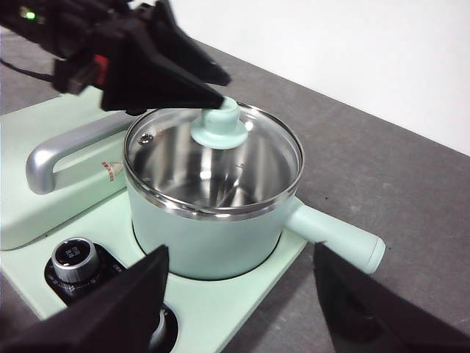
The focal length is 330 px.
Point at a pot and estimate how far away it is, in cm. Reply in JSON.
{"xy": [230, 222], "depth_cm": 24.5}
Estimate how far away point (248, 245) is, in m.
0.274
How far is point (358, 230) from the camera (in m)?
0.274
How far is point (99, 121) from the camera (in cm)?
32.8
